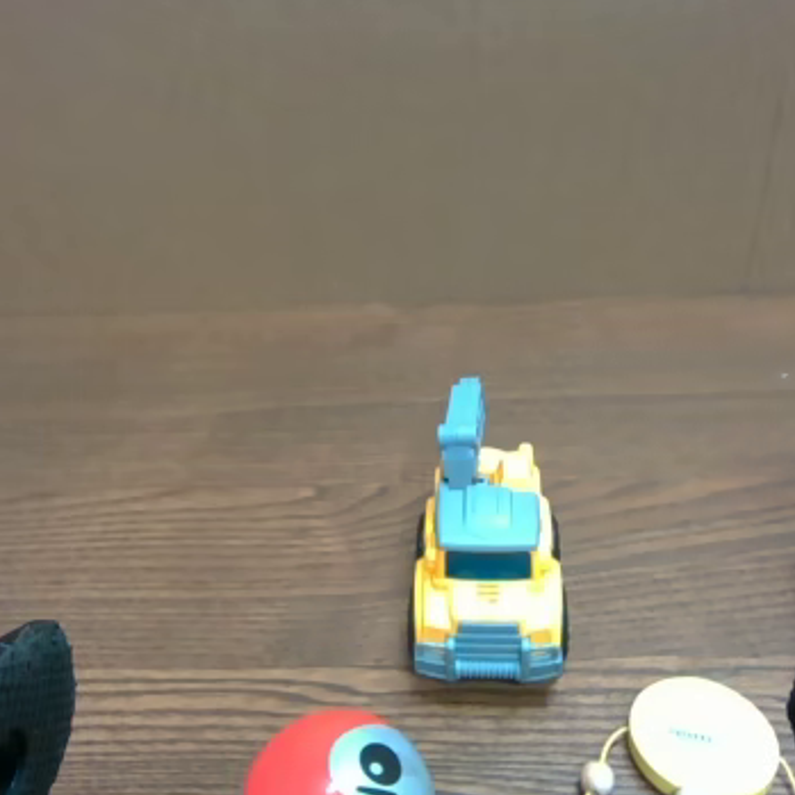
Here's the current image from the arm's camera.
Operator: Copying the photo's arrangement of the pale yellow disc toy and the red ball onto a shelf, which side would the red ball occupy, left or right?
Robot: Left
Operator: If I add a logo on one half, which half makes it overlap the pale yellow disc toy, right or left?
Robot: Right
